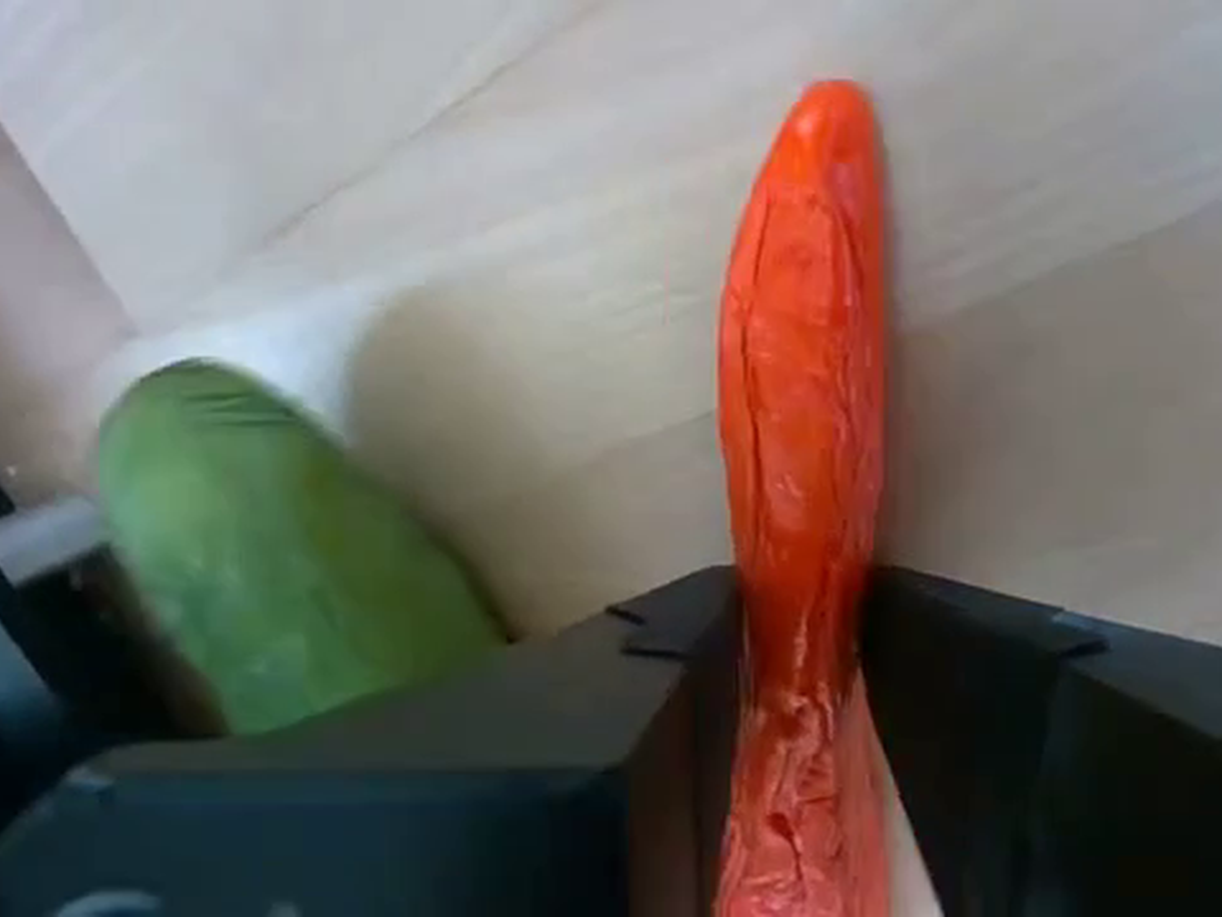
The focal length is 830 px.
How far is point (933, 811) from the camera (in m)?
0.077
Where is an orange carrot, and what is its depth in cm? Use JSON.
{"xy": [803, 301], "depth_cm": 8.6}
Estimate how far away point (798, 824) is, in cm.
10.1
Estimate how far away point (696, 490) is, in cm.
11.0
